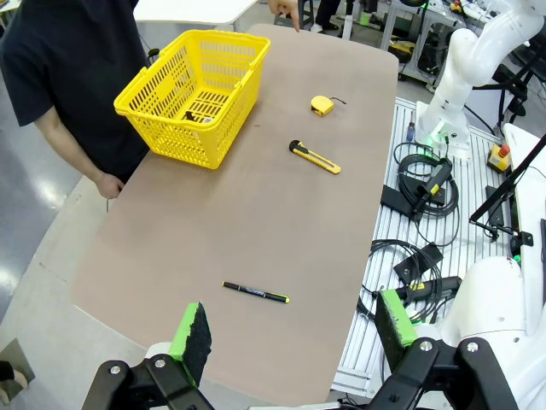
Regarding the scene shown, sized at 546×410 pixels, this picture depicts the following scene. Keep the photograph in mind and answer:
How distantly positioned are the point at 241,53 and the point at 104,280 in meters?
0.657

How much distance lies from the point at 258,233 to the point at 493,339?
0.488 m

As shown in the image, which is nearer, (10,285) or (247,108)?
(247,108)

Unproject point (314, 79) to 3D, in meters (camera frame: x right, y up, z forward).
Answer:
(0.137, 0.408, 0.919)

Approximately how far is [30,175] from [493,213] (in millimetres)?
2787

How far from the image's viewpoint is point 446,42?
6.965 ft

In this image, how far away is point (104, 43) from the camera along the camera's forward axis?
0.620 meters

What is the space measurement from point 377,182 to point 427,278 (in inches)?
11.68

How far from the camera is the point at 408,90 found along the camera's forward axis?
2276mm

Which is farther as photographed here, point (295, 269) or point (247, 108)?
point (247, 108)

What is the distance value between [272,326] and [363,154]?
1.581ft

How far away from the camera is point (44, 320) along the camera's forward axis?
1.333m

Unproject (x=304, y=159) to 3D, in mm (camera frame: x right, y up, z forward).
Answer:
(81, 120, 755)

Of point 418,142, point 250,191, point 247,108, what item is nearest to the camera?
point 250,191

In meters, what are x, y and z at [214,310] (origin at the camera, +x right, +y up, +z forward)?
(-0.110, -0.199, 0.571)

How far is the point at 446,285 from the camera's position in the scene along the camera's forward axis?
70.0 cm

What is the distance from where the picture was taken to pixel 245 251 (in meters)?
0.634

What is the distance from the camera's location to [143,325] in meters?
0.550

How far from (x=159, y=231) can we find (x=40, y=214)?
5.461 ft

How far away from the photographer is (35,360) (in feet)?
3.966

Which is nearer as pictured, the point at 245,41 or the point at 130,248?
the point at 130,248

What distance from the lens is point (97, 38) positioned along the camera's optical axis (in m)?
0.596

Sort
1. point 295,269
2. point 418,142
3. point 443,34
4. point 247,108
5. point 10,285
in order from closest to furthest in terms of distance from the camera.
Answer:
point 295,269
point 247,108
point 418,142
point 10,285
point 443,34
